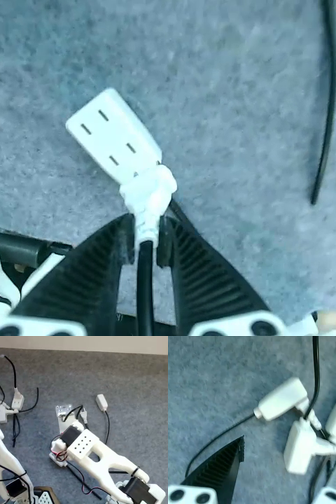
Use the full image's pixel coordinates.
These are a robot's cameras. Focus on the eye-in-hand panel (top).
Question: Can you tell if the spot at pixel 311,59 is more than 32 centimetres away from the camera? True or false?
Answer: false

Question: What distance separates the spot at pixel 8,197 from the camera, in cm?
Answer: Its depth is about 20.0 centimetres.

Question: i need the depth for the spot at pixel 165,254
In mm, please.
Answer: I'd estimate 115 millimetres.

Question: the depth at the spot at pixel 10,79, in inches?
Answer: Looks like 6.8 inches.

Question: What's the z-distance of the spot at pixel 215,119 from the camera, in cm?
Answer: Close to 17.3 centimetres.

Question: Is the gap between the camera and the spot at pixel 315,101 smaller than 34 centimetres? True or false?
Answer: true

